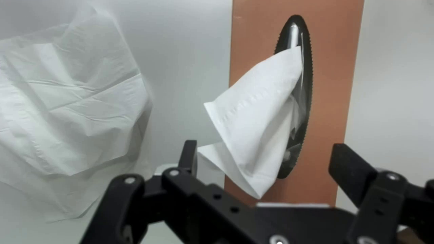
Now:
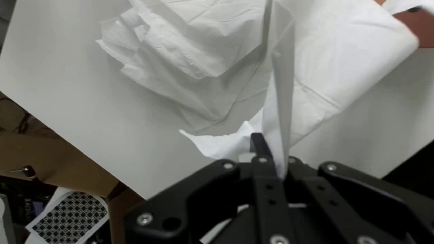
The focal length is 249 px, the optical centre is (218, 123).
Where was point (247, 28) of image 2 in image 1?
[114, 135]
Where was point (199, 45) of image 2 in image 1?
[60, 135]
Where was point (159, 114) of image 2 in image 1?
[6, 192]
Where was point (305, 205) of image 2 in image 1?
on the gripper
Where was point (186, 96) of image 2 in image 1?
[34, 186]
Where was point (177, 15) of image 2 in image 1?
[40, 97]
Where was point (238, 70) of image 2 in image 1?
[104, 169]
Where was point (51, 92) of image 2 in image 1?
out of view
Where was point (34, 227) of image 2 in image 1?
out of view
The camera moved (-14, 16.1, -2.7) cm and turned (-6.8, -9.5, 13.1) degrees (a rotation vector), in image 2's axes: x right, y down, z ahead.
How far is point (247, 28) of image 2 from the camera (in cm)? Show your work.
In image 1: (114, 135)
Lens distortion: small
Without the rotation = (114, 135) rotated by (6.8, 9.5, -13.1) degrees = (161, 123)
Disparity in y = 123 - 28 = 95 px
Pixels from centre = 123 - 123 = 0 px
Depth = (focal length * move down - pixels from centre * move ahead) / disparity = (249 * 16.1 - 0 * (-2.7)) / 95 = (4008.9 - 0) / 95 = 4008.9 / 95 = 42.2 cm
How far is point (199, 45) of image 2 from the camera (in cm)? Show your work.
In image 1: (60, 135)
Lens distortion: small
Without the rotation = (60, 135) rotated by (6.8, 9.5, -13.1) degrees = (116, 134)
Disparity in y = 134 - 45 = 89 px
Pixels from centre = 134 - 123 = 11 px
Depth = (focal length * move down - pixels from centre * move ahead) / disparity = (249 * 16.1 - 11 * (-2.7)) / 89 = (4008.9 - (-29.7)) / 89 = 4038.6 / 89 = 45.4 cm
